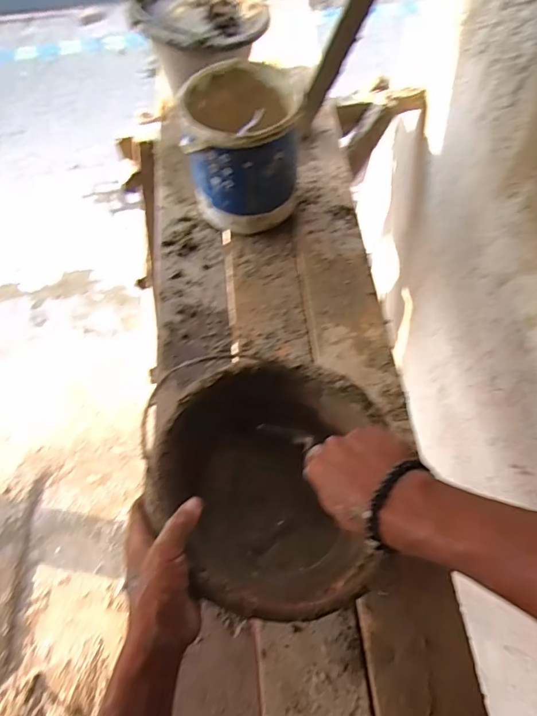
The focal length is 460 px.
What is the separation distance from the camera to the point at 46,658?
2256mm

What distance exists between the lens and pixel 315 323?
707 mm

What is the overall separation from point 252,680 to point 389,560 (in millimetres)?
199

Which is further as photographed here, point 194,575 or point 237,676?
point 237,676

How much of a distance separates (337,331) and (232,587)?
0.410m

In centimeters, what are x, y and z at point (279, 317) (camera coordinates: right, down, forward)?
(1.7, -6.3, 71.8)

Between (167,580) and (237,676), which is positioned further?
(237,676)

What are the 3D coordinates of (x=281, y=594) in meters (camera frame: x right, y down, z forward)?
(0.011, 0.205, 0.398)

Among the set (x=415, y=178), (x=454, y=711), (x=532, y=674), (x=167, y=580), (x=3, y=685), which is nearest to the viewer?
(x=167, y=580)

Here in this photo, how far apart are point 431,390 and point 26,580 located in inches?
90.60

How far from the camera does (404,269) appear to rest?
4.426 feet

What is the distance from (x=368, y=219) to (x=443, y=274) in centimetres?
64.5

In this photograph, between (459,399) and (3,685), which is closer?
(459,399)

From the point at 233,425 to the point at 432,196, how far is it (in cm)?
87.2

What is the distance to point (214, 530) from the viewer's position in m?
0.503

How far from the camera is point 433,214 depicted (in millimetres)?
1131

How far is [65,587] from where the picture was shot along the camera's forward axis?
94.64 inches

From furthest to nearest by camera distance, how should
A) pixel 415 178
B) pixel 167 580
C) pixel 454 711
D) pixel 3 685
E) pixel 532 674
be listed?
pixel 3 685 > pixel 415 178 > pixel 532 674 > pixel 454 711 > pixel 167 580

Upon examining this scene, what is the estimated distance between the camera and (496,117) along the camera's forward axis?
847mm

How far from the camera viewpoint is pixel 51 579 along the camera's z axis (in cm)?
241.3

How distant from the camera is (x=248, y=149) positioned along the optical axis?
64.5cm

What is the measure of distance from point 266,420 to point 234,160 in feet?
1.227

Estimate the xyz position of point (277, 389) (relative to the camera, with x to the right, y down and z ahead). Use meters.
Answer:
(0.011, 0.038, 0.555)
